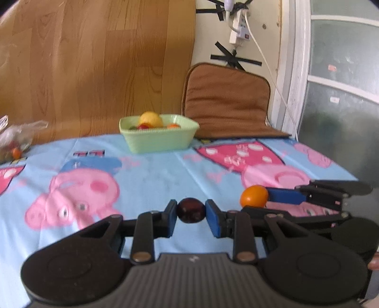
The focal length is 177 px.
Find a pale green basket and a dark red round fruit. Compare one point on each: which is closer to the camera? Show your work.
Pale green basket: at (158, 133), depth ≈ 33.6 cm
Dark red round fruit: at (191, 210), depth ≈ 14.0 cm
Comparison: 14.0 < 33.6
Answer: dark red round fruit
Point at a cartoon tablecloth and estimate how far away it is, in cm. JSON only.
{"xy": [154, 175], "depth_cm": 28.7}
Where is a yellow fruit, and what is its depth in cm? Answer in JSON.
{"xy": [151, 119], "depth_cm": 41.5}
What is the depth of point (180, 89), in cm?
54.1
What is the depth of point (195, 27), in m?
0.430
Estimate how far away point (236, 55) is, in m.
0.549
